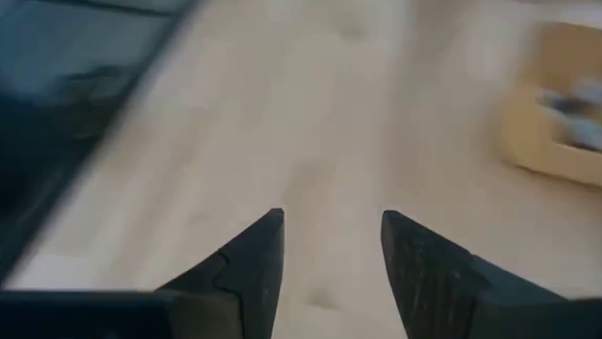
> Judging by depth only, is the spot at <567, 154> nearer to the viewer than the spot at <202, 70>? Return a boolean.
true
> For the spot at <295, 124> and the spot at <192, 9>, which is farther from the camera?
the spot at <192, 9>
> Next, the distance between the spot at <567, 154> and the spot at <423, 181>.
11.5 centimeters
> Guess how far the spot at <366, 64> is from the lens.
39.8 centimeters
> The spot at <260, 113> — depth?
35.0 centimeters
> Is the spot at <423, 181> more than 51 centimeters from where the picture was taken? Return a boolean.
false
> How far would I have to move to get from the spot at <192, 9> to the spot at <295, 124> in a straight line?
24.3 centimeters
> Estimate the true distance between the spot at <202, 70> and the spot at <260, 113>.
9.5 centimeters
